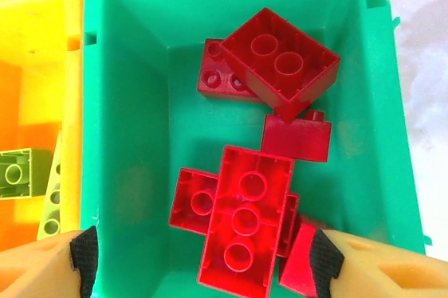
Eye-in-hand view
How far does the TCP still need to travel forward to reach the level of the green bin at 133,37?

9.9 centimetres

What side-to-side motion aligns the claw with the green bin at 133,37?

3.5 centimetres left

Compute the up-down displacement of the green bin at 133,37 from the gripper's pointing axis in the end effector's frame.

4.4 centimetres up

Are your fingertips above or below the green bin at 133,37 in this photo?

below

